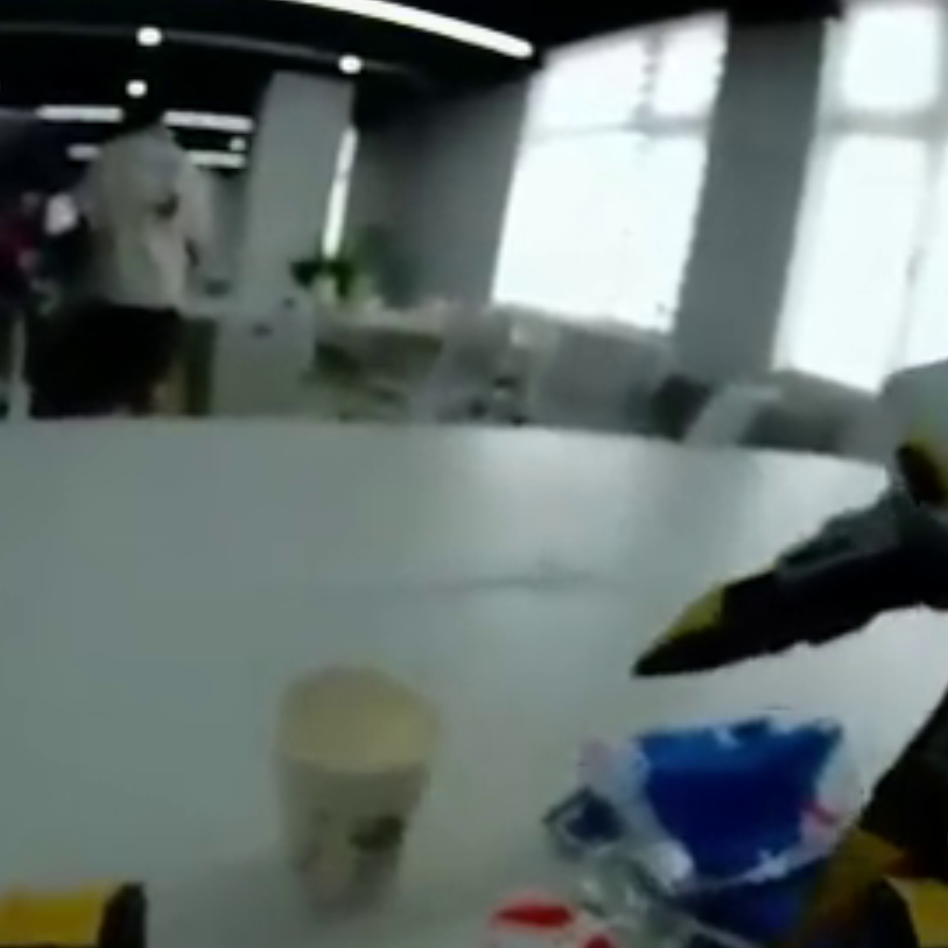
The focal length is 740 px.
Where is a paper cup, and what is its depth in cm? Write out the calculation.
Location: (358, 736)
Edge pixels: (281, 787), (425, 787)
Apparent span = 425 - 281 = 144 px
Real span ~ 5.3 cm
Depth = focal length * real span / apparent span = 740 * 5.3 / 144 = 27.2 cm
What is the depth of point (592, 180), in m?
3.794
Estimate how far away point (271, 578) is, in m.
0.567
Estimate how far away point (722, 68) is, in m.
2.852
